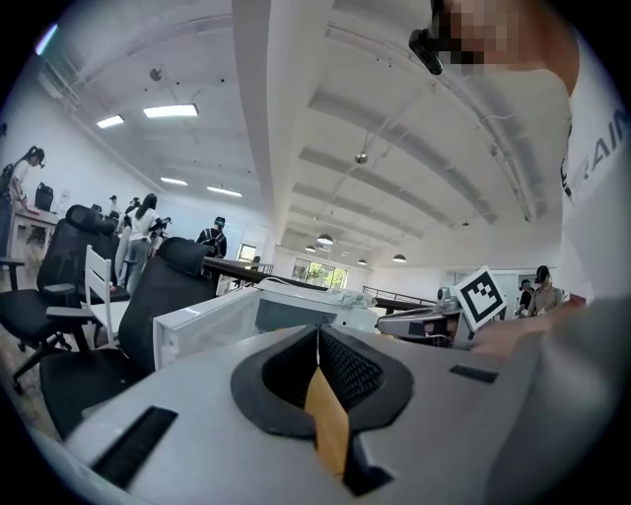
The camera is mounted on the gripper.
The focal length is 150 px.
Can you tell if the open door at (203, 322) is more than 7 cm away from the camera? True or false?

true

Can you tell if point (192, 180) is more than 230 cm away from the camera? True or false?

true

Can you tell if point (258, 322) is more than 82 cm away from the camera? True or false?

false

